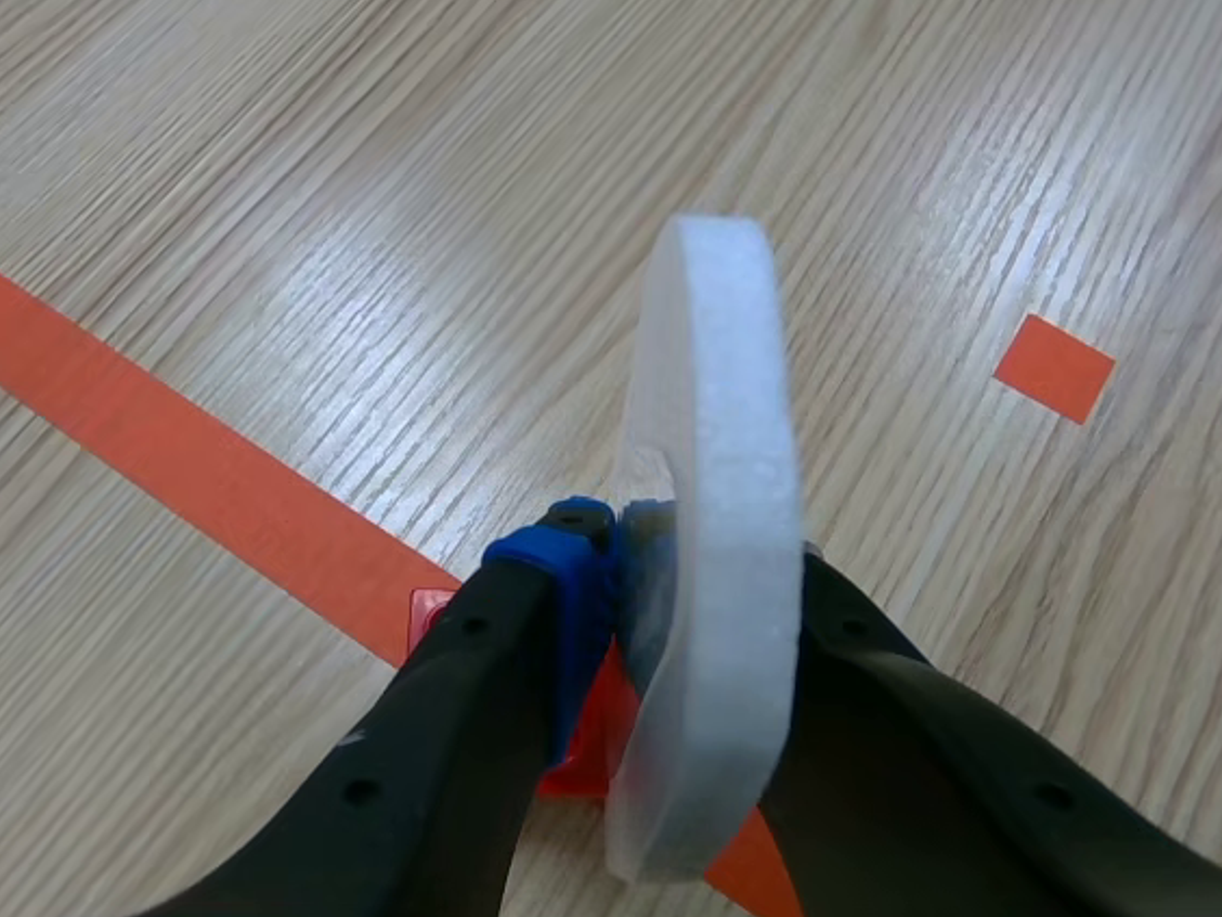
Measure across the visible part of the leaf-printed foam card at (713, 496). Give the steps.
Physical size ≈ 8.9 cm
Endpoints: (697, 876), (726, 218)
Size in the image = sqrt((726 - 697)^2 + (876 - 218)^2) = 659 px
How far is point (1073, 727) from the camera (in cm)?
14.9
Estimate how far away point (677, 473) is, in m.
0.106
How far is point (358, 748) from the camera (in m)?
0.092
